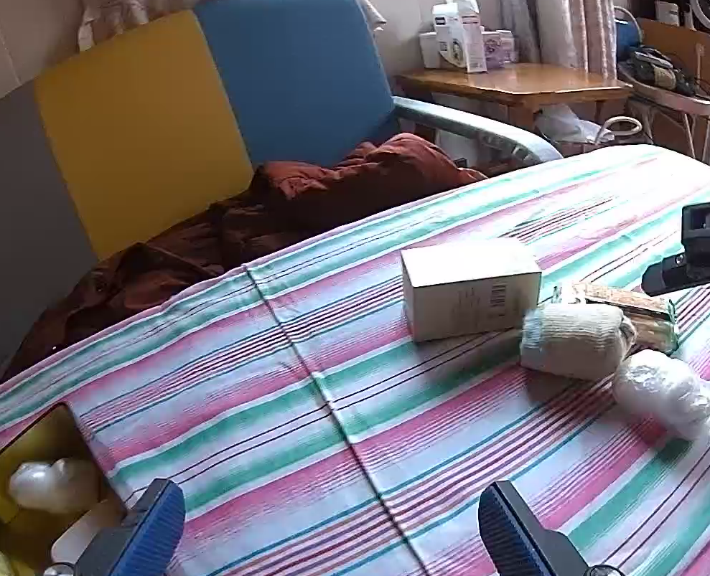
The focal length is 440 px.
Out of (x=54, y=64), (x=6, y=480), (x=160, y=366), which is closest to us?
(x=6, y=480)

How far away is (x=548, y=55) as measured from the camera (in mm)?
1346

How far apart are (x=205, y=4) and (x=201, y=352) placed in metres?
0.87

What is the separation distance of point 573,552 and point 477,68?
132.5 centimetres

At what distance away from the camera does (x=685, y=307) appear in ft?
1.02

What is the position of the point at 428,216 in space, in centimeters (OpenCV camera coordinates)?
(8.2, -8.0, 48.3)

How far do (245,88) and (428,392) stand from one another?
0.81 meters

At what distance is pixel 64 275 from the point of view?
31.58 inches

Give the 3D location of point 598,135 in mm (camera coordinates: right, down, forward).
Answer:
(644, -433, 1003)

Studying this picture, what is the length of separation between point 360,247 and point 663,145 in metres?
1.97

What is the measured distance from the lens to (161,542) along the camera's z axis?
0.08 metres

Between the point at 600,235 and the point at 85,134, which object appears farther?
the point at 85,134

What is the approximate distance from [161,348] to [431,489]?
26.7 centimetres

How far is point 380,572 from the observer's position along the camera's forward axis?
7.20 inches

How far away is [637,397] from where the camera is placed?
0.23 metres

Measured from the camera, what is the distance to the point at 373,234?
1.527 feet

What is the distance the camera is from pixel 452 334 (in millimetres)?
320

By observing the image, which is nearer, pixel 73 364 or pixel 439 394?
pixel 439 394

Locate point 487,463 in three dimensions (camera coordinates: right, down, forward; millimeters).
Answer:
(77, 97, 229)

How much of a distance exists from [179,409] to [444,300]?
20.8cm

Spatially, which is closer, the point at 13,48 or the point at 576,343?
the point at 576,343

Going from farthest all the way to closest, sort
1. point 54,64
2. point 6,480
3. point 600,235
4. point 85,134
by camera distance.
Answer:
1. point 54,64
2. point 85,134
3. point 600,235
4. point 6,480

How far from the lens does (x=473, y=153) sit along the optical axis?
4.931 feet
